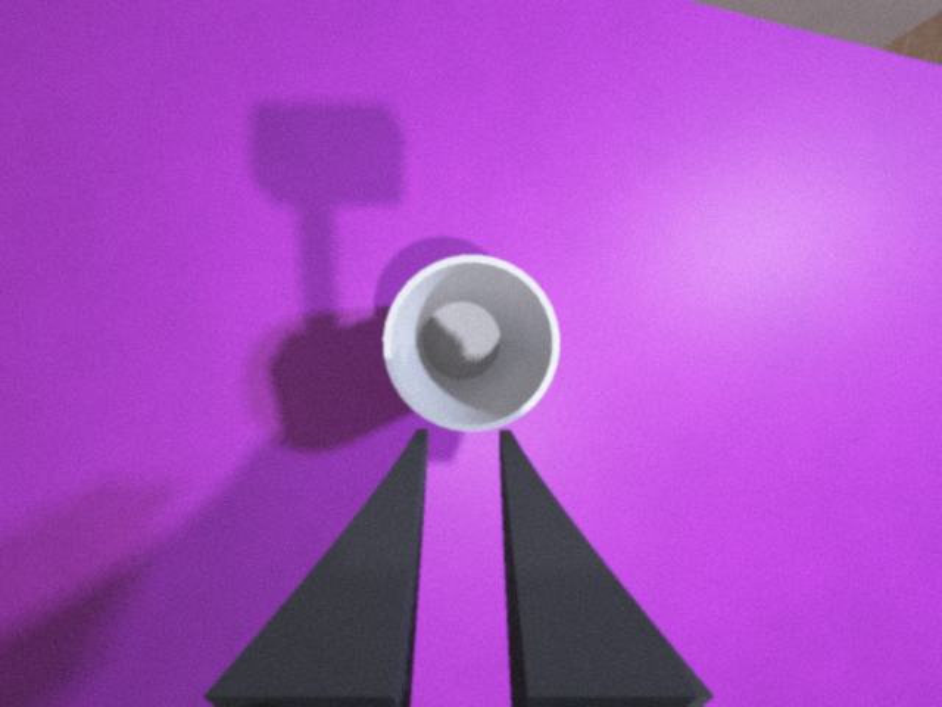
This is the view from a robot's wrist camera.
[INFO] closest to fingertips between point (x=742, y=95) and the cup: The cup.
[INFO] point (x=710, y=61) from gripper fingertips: 31.0 centimetres.
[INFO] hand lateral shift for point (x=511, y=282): Right 2.2 centimetres.
